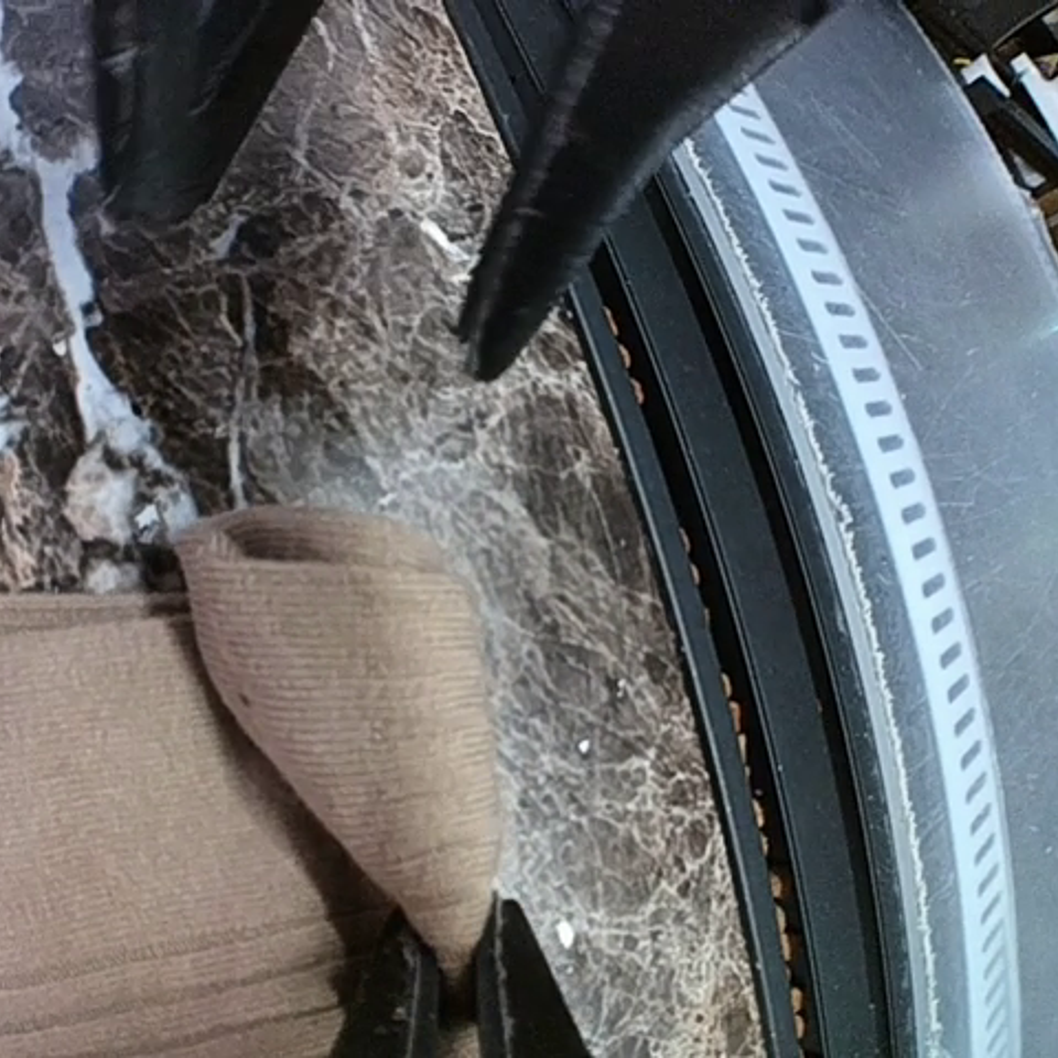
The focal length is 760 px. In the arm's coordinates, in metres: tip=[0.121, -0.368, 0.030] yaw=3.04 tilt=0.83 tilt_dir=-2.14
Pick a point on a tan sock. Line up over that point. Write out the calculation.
Tan sock: at (84, 814)
Where the gripper would land: (401, 903)
Gap right in the picture ≈ -0.047 m
Gap up in the picture ≈ 0.014 m
Picture right, in the arm's axes = (cos(yaw), sin(yaw)) = (cos(3.04), sin(3.04)) = (-0.995, 0.101)
Picture up, in the arm's axes = (-sin(yaw), cos(yaw)) = (-0.101, -0.995)
Move = gap right · picture right + gap up · picture up = -0.047 · (-0.995, 0.101) + 0.014 · (-0.101, -0.995) = (0.045, -0.019) m
New position = tip + move = (0.121, -0.368) + (0.045, -0.019) = (0.166, -0.387) m
Distance to move = √(0.045² + (-0.019)²) = 0.049 m
Lined up before the move (within 0.02 m)? 0.049 ≥ 0.02, so no
